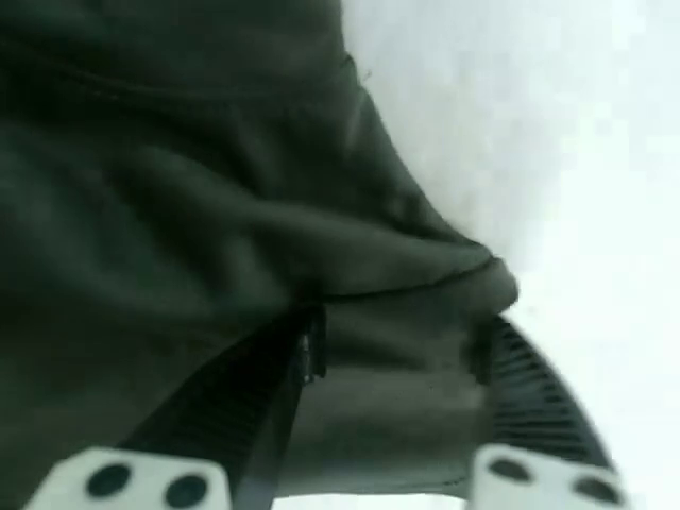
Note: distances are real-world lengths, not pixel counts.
As the crow flies, the spot at (244, 408) to the spot at (239, 232) is 5 cm.
The spot at (249, 225) lies at roughly 13 cm from the camera.
Measured in 3D, the distance from the spot at (204, 407) to the spot at (589, 457) is 7 cm.
Of the spot at (410, 166) and the spot at (204, 407), the one sitting further away is the spot at (410, 166).
The spot at (589, 457) appears at a camera distance of 8 cm.
